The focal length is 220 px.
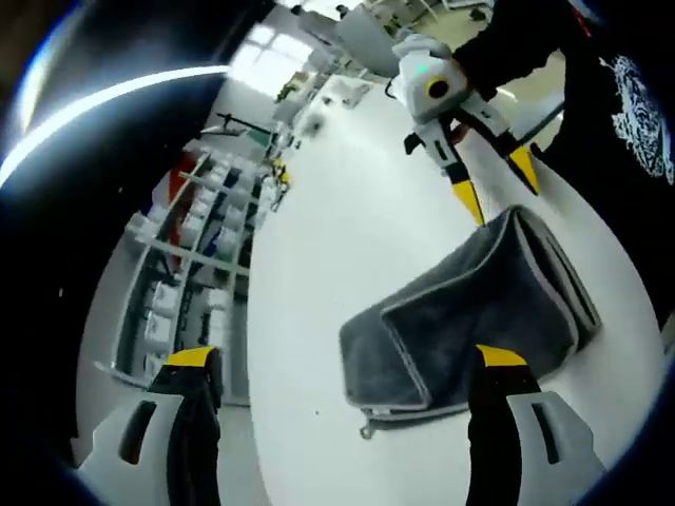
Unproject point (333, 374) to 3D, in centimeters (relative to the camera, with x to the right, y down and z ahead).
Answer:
(-1.6, 24.5, 40.5)

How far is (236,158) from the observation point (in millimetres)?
4339

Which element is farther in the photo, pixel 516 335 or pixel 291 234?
pixel 291 234

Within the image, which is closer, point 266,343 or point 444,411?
point 444,411

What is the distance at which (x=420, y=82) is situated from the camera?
156 millimetres

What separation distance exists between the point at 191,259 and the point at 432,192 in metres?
2.558

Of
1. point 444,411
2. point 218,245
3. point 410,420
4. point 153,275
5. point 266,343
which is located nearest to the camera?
point 444,411

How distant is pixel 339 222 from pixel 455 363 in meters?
0.424

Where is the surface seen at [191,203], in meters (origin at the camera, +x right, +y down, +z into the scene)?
(-2.670, -0.872, 3.275)

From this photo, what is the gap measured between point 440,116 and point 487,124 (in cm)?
5.9

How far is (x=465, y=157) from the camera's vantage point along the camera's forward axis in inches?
11.54

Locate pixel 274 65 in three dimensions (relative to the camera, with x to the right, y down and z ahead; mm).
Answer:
(-1619, -4523, 3828)

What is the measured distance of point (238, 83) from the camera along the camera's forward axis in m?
3.932

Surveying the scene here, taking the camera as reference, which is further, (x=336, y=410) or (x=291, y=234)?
(x=291, y=234)

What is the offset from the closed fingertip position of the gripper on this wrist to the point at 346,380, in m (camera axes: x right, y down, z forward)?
(0.010, 0.160, 0.207)

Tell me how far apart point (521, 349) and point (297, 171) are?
109.0 centimetres

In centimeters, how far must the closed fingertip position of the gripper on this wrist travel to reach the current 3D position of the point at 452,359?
16.6

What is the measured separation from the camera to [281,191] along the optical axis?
3.587 ft

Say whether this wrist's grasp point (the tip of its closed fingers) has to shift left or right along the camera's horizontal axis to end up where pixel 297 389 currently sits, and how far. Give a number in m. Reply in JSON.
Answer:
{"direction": "left", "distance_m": 0.110}

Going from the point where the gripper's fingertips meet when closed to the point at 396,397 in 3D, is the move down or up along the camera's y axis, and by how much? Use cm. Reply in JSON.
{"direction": "down", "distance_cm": 14.2}

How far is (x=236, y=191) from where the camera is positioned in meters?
3.426

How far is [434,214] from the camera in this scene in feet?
1.066

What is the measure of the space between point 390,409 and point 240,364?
262.0 cm

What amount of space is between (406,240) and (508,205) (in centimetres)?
17.8

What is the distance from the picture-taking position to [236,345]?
2393 millimetres

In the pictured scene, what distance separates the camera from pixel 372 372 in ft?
0.975

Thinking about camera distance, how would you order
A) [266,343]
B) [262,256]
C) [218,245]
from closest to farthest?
[266,343]
[262,256]
[218,245]
